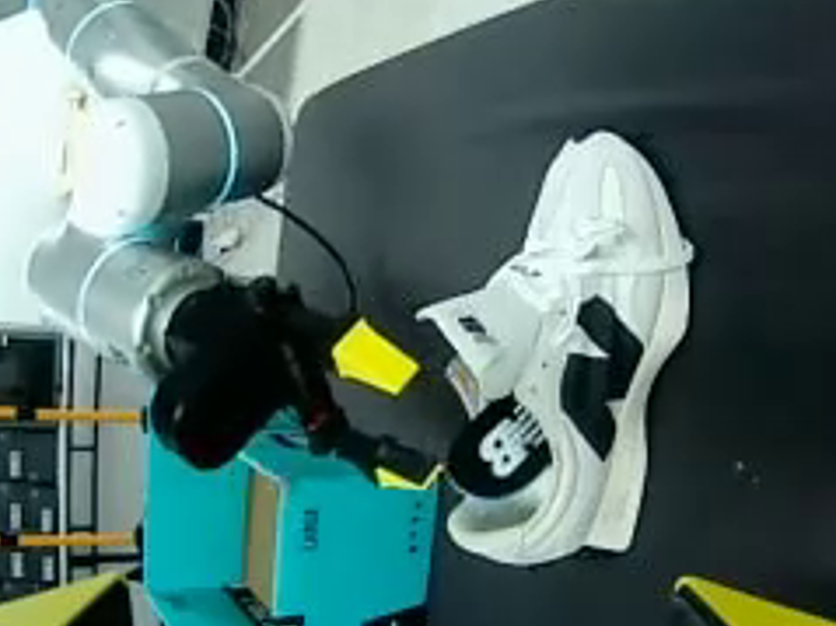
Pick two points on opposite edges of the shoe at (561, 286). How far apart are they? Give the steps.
True size ≈ 27.7 cm
Endpoints: (493, 556), (600, 136)
Size in the image = √((600 − 493)² + (556 − 136)²) = 433 px
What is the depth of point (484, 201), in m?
0.63
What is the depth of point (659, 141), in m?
0.47
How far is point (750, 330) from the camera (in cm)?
41.1
